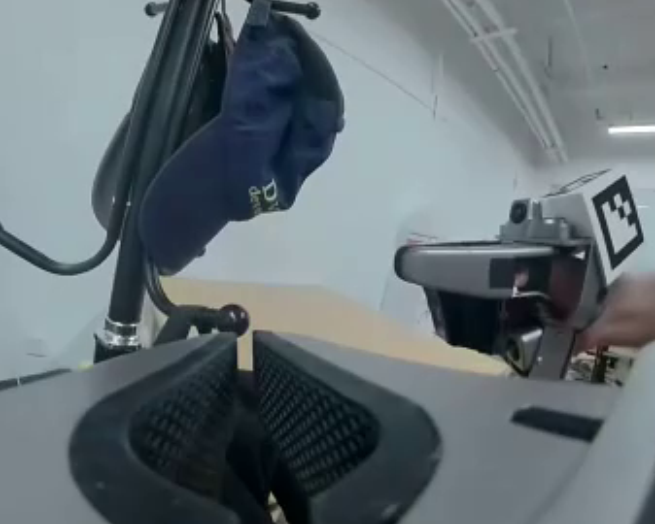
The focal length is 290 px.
the point at (329, 142) or the navy cap @ (251, 138) nearer to camera
=> The navy cap @ (251, 138).
Which is nearer to the camera, would you say: the point at (102, 301) or the point at (352, 204)?
=> The point at (102, 301).
Estimate the extra distance from the camera to the point at (475, 72) compared with the point at (12, 169).
=> Roughly 1995 mm.
Give me the direct distance from the navy cap @ (251, 138) to the point at (352, 204).
=> Roughly 1586 mm.
Need depth of the point at (84, 321) from the camera.
=> Roughly 902 mm.
camera to the point at (341, 319) distance pls
=> Roughly 1261 mm.
